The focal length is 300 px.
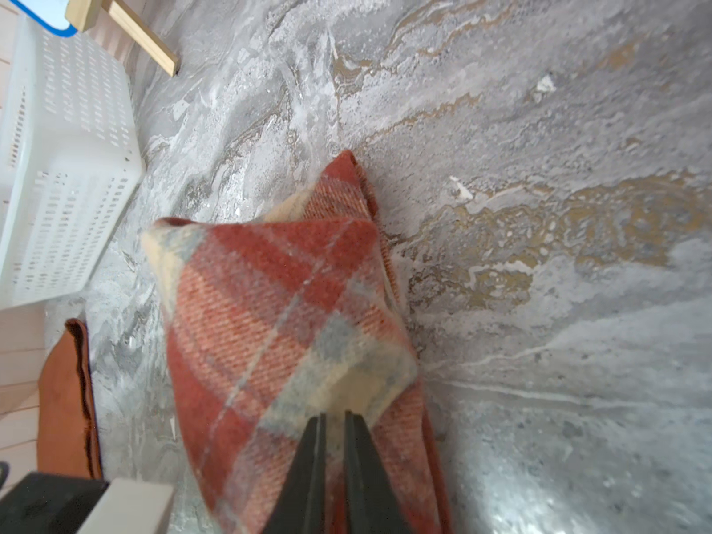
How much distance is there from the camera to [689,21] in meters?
0.099

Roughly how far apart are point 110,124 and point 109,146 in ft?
0.114

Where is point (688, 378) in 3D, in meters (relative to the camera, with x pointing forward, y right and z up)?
(0.096, 0.100, -0.031)

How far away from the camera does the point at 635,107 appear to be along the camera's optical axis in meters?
0.105

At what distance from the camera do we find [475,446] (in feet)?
0.418

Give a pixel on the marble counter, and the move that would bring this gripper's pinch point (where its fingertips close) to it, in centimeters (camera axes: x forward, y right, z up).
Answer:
(575,184), offset (1.8, 8.4, 7.8)

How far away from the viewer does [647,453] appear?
10.0 cm

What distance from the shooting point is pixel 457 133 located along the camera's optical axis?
5.47 inches

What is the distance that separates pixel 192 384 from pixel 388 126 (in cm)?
14.5

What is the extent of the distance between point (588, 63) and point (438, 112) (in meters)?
0.056

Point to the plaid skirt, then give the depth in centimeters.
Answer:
[288, 313], 10.7 centimeters

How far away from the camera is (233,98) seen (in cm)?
25.2

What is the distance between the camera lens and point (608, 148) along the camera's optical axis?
0.355ft

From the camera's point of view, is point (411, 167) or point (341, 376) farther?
point (411, 167)

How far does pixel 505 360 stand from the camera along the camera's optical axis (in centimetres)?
12.3

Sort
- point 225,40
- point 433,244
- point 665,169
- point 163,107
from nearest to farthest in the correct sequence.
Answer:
point 665,169 < point 433,244 < point 225,40 < point 163,107

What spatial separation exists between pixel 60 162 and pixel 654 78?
0.409 meters

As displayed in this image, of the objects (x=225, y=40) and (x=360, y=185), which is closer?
(x=360, y=185)

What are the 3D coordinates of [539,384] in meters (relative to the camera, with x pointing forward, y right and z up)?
(0.116, 0.068, -0.041)
